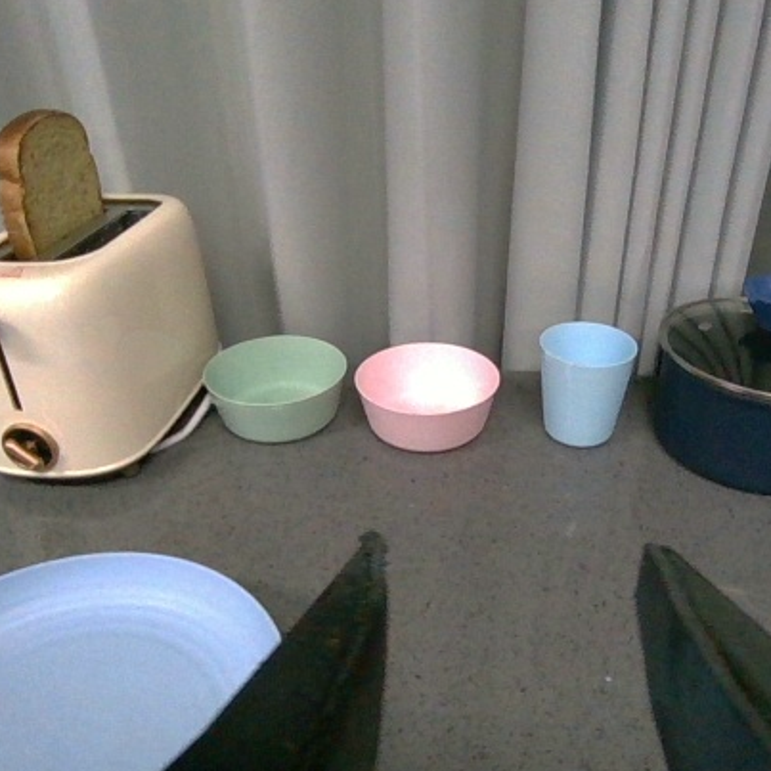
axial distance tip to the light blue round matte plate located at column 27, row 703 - 18.1cm
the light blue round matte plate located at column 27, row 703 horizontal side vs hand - Left
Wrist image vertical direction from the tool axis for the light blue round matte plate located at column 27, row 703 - Down
